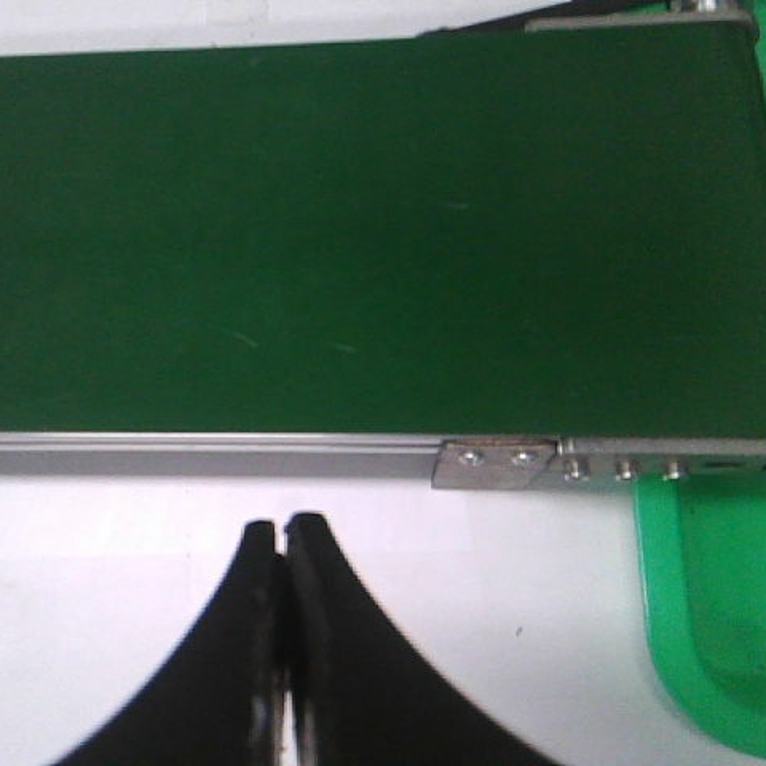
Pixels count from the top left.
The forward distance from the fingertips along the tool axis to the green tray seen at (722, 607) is 135 millimeters.
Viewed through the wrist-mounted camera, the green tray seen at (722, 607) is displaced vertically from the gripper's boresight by 107 millimeters down.
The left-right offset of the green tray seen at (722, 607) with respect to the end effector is 152 millimeters to the right.
